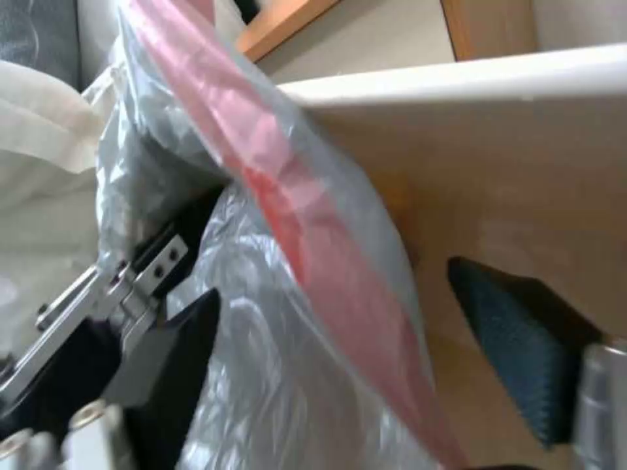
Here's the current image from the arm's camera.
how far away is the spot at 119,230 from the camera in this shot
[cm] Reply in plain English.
The spot at 119,230 lies at roughly 16.1 cm from the camera.
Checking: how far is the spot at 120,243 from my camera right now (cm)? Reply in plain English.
From the look of it, the spot at 120,243 is 16.1 cm from the camera.
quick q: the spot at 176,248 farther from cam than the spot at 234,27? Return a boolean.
False
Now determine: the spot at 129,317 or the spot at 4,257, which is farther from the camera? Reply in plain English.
Between the spot at 129,317 and the spot at 4,257, the object deeper in the scene is the spot at 4,257.
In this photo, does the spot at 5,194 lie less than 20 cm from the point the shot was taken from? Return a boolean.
False
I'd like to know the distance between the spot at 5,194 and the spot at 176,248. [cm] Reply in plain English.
Going straight from the spot at 5,194 to the spot at 176,248 covers 28.9 cm.
